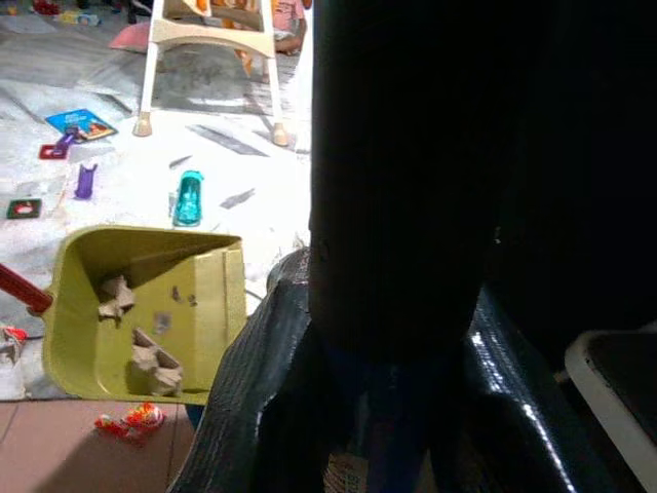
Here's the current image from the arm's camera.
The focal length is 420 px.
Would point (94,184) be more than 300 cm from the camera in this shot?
no

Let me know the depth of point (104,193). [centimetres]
~126.9 cm

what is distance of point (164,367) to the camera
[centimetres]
~61.8 cm

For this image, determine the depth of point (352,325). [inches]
~2.3 in

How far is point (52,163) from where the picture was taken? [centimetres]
~132.9 cm

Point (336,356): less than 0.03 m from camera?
no

